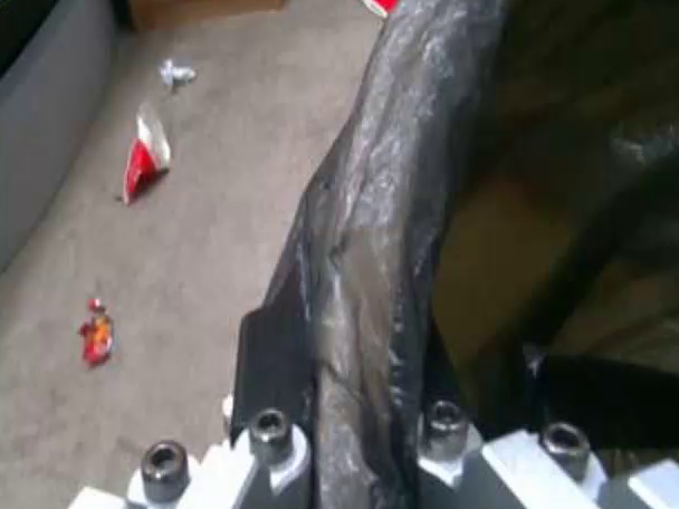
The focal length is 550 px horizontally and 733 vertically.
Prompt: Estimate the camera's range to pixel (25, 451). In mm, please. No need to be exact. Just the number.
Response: 641

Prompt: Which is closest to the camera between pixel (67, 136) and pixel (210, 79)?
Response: pixel (67, 136)

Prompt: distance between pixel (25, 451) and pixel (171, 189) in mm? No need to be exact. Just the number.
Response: 438

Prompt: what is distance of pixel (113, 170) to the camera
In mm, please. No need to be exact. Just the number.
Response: 1029

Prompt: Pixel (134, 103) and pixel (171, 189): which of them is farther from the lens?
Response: pixel (134, 103)

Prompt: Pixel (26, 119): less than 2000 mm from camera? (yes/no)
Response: yes

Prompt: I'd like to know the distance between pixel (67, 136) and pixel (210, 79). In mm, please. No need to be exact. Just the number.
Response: 321

